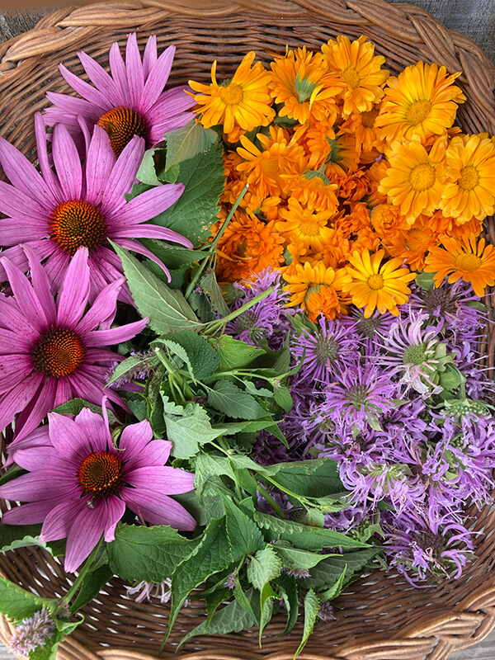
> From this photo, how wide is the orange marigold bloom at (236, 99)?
about 1.8 inches
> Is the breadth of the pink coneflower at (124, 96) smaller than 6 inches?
yes
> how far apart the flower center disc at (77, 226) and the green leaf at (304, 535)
about 8.5 inches
